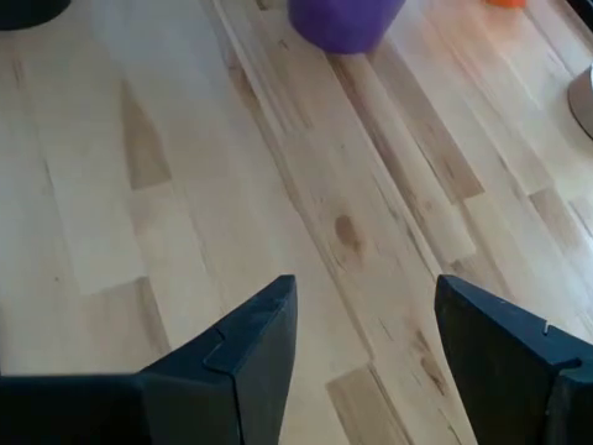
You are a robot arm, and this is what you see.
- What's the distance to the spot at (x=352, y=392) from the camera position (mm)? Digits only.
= 287
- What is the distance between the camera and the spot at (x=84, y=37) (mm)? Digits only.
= 379
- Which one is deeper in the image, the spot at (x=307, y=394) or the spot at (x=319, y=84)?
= spot at (x=319, y=84)
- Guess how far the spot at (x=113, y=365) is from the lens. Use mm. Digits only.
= 274
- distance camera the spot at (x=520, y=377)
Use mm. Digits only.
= 64
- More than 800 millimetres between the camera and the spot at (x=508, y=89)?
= no
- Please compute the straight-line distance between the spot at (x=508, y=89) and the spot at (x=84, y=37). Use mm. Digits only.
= 441
